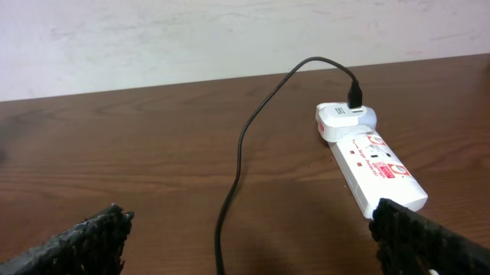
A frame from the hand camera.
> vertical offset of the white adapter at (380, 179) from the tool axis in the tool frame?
down 3.2 inches
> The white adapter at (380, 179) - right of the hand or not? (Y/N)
Y
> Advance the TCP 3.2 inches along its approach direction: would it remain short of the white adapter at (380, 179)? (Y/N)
Y
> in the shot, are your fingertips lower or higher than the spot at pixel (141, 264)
higher
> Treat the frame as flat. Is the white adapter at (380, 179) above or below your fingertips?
above
